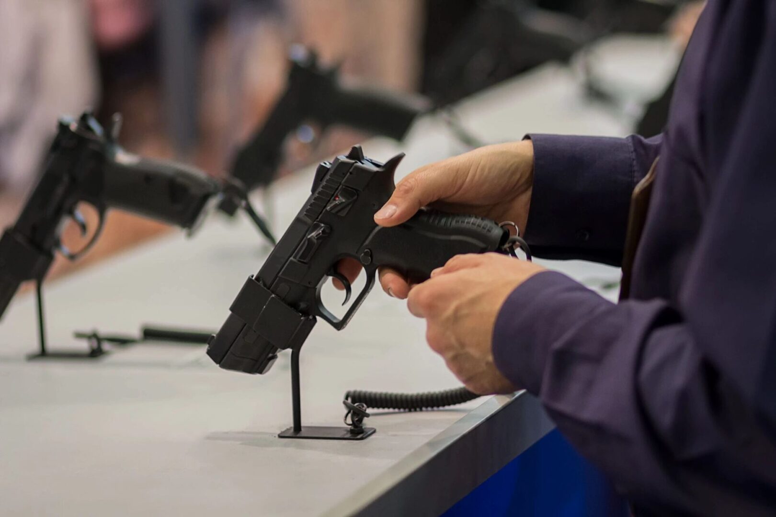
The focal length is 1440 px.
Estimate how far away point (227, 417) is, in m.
1.033
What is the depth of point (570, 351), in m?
0.804
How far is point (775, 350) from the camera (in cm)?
73.0
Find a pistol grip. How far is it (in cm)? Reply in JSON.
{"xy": [432, 242], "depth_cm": 94.5}
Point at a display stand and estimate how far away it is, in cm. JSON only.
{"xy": [319, 429], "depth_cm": 99.2}
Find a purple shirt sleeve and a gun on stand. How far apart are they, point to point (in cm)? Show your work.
Purple shirt sleeve: pixel (585, 195), depth ≈ 101.4 cm
Gun on stand: pixel (316, 260), depth ≈ 97.7 cm
Gap across the image ≈ 19.3 cm
Depth gap = 101.4 - 97.7 = 3.7 cm
Straight-line distance = sqrt(gap across the image^2 + depth gap^2) = sqrt(19.3^2 + 3.7^2) = 19.7 cm
